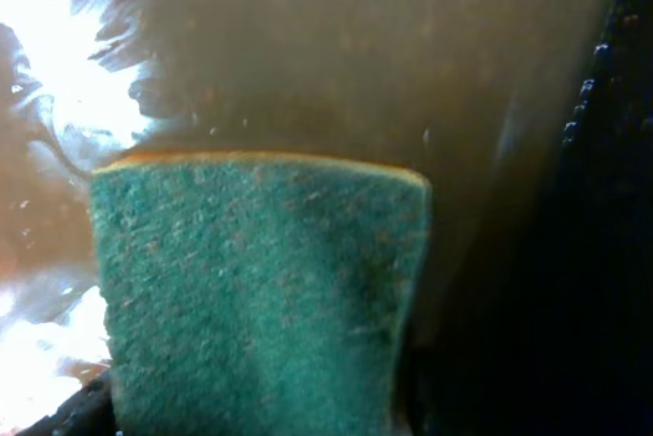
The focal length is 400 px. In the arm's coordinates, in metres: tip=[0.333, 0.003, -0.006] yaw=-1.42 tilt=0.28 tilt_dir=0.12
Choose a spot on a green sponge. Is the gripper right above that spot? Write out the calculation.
Green sponge: pixel (258, 298)
Spot straight below the gripper: (279, 367)
Gap right in the image ≈ -0.003 m
Gap up in the image ≈ 0.025 m
Image right, in the arm's axes = (cos(yaw), sin(yaw)) = (cos(-1.42), sin(-1.42)) = (0.150, -0.989)
Image up, in the arm's axes = (-sin(yaw), cos(yaw)) = (0.989, 0.150)
Move = gap right × image right + gap up × image up = -0.003 × (0.150, -0.989) + 0.025 × (0.989, 0.150) = (0.024, 0.007) m
Target = tip + move = (0.333, 0.003) + (0.024, 0.007) = (0.357, 0.010) m
Length of the move = √(0.024² + 0.007²) = 0.025 m
Lined up (within 0.02 m)? 0.025 ≥ 0.02, so no
